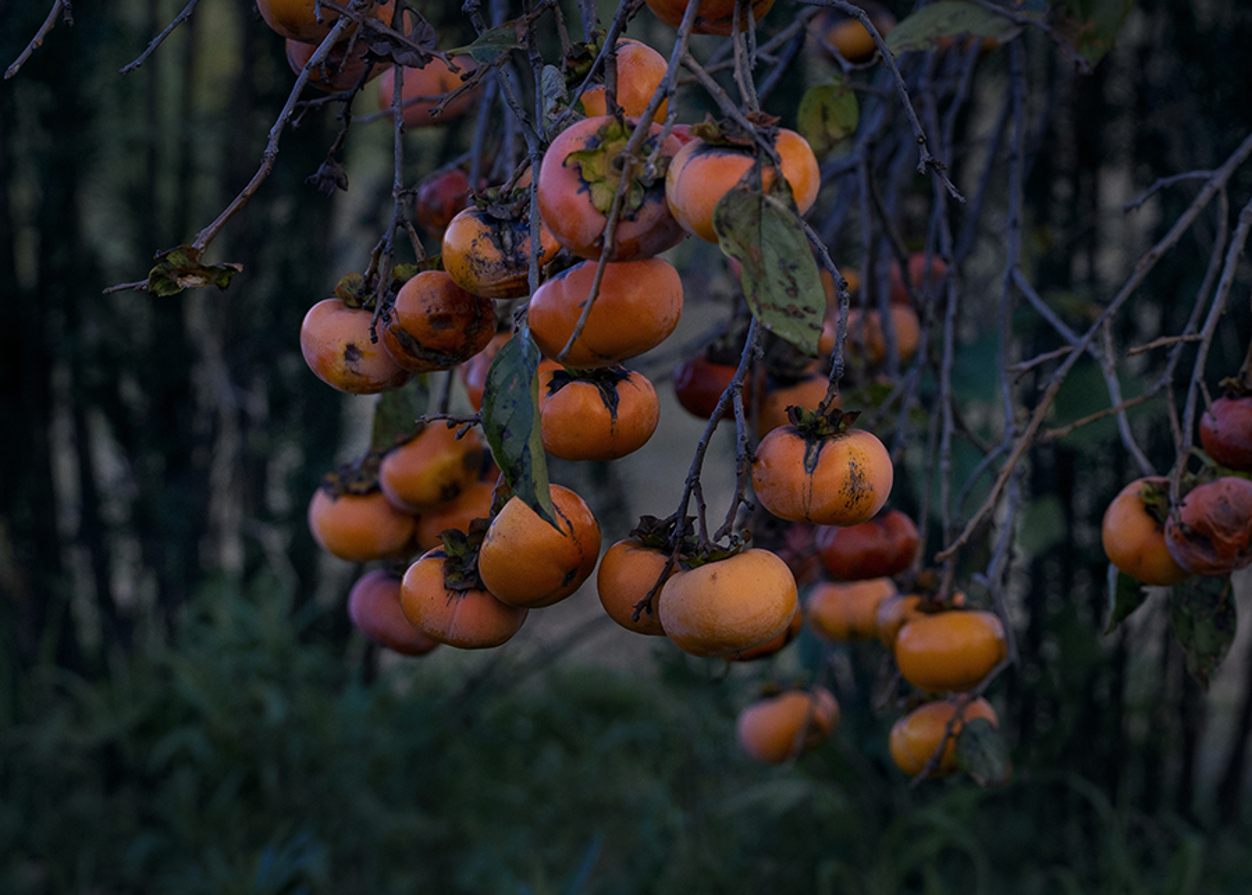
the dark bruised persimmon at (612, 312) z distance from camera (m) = 0.677
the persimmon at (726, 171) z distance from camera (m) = 0.615
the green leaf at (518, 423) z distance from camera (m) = 0.633
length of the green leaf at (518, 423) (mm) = 88
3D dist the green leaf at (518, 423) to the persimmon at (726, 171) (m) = 0.144
